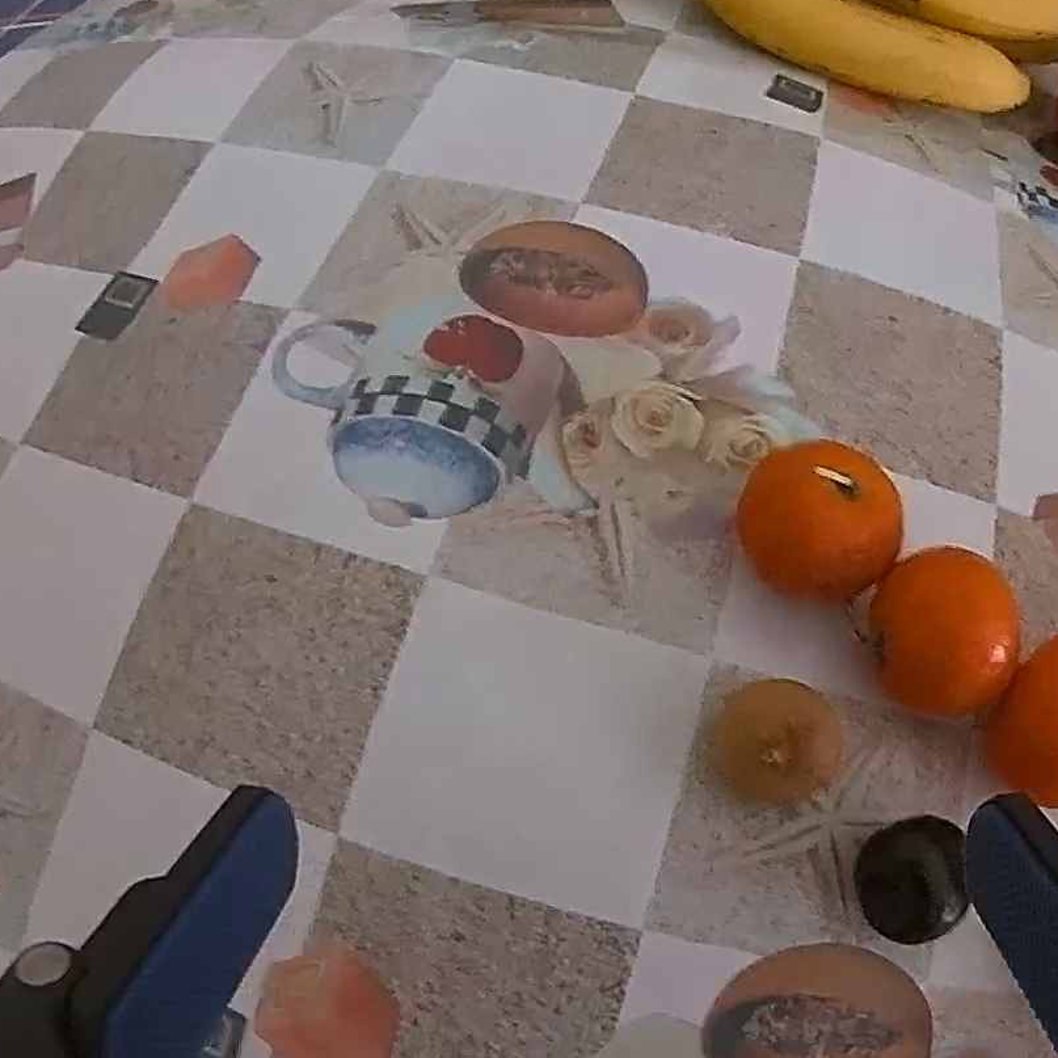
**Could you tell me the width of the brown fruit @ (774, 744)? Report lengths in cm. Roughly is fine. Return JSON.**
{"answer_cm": 3}

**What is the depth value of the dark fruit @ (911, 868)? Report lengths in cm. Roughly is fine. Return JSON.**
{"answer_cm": 14}

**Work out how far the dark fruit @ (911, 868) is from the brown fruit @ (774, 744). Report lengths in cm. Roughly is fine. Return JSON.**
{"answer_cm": 4}

